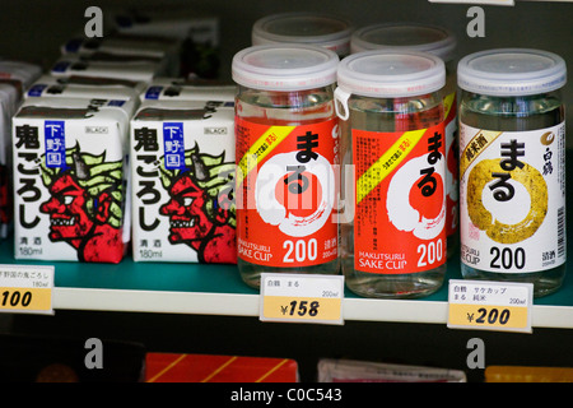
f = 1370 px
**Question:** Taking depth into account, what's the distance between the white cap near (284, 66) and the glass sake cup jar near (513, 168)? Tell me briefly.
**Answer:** Just about 13.8 cm.

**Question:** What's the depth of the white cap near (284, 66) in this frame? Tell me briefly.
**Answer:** 76.5 cm.

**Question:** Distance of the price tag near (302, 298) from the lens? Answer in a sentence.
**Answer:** Its depth is about 77.6 cm.

